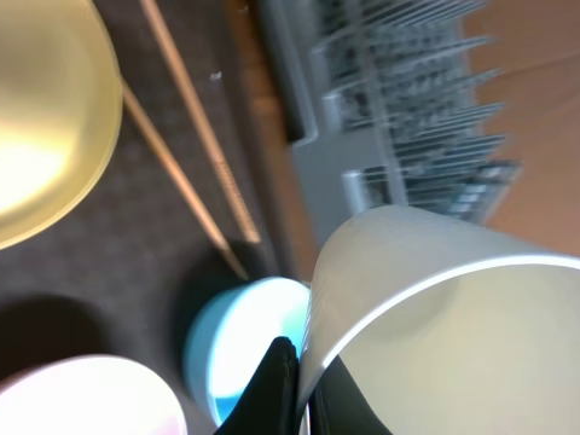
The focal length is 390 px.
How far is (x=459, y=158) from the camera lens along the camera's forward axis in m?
0.608

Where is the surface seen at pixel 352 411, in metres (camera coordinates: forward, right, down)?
(0.061, 0.010, 0.030)

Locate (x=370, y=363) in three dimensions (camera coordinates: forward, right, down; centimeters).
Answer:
(14.3, 2.9, 5.3)

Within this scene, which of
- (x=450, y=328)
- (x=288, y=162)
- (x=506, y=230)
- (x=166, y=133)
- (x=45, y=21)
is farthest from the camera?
(x=506, y=230)

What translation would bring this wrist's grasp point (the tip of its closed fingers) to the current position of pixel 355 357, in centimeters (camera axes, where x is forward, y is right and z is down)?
(4.8, 2.4, 1.7)

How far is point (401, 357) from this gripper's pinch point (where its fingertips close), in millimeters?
65

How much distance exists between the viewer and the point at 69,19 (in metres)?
0.226

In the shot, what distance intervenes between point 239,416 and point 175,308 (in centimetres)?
23.3

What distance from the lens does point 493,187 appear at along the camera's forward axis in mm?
574

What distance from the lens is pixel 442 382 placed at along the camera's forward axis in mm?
133

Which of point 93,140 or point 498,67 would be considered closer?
point 93,140

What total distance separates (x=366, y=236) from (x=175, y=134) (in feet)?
0.698

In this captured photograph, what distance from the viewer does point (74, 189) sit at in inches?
8.73

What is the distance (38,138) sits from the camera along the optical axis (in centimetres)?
22.0

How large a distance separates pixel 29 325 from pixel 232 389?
15.6 cm

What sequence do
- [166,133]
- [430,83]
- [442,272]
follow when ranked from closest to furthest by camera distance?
[442,272], [166,133], [430,83]

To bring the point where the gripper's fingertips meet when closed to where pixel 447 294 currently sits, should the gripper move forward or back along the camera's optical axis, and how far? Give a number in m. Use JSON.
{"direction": "forward", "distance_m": 0.046}

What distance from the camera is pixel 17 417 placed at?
0.200m

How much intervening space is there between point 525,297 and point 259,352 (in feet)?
0.827

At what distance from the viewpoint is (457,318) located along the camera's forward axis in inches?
5.46

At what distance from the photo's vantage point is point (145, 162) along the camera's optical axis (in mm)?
269

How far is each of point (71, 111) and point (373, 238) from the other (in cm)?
20.8

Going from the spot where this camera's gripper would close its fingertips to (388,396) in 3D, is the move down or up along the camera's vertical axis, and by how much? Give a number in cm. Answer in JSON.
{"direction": "down", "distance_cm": 2.8}

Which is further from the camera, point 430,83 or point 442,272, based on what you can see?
point 430,83

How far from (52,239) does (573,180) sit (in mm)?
839

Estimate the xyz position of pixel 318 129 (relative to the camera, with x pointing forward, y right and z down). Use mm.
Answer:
(353, 26, -79)

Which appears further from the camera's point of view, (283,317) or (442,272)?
(283,317)
